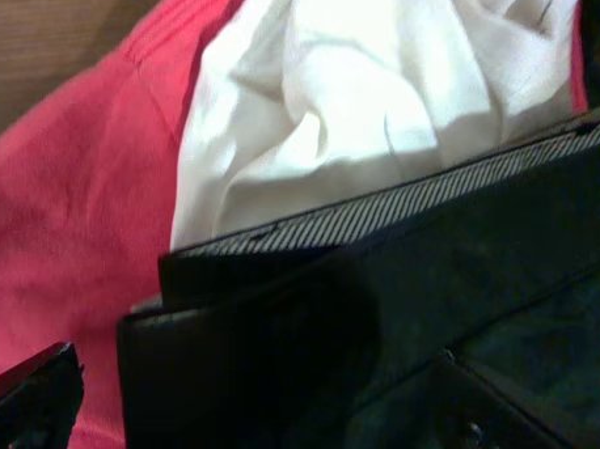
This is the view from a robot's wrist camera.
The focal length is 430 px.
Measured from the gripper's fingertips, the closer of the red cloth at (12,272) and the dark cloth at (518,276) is the red cloth.
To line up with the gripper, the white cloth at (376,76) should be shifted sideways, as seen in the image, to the left.
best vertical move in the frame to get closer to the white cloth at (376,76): up
